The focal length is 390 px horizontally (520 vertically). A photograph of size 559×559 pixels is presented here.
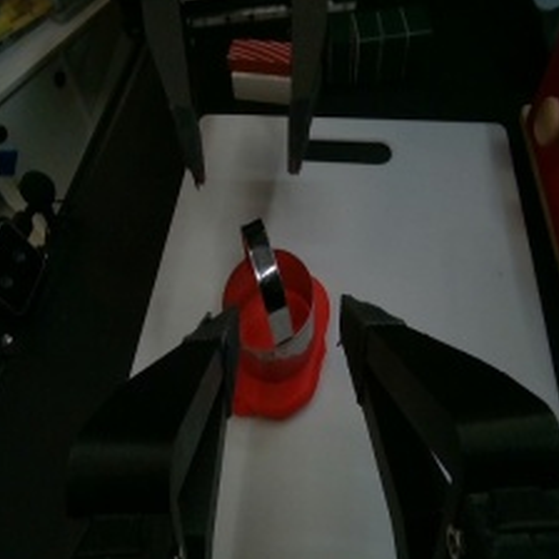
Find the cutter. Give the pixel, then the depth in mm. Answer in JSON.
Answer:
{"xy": [273, 303], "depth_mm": 204}

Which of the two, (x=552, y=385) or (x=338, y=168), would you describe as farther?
(x=338, y=168)

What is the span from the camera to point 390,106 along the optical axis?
36.3cm

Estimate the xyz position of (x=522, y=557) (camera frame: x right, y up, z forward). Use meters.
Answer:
(0.040, -0.034, 0.065)

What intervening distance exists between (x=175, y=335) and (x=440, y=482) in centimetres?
20.4

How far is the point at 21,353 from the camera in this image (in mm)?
276

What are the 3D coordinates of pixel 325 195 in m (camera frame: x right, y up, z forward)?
(0.038, 0.051, 0.320)

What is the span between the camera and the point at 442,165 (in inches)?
12.80

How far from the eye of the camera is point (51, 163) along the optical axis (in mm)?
970

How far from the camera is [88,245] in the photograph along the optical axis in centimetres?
31.5

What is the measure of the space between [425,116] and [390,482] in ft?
1.008

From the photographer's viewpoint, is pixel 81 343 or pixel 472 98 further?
pixel 472 98

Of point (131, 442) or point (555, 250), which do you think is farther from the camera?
point (555, 250)

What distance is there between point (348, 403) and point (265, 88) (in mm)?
233

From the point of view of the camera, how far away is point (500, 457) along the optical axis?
0.071 metres

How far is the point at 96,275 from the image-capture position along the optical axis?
0.989ft

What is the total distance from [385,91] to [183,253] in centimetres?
22.5

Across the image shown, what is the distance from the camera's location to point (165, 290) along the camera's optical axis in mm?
290
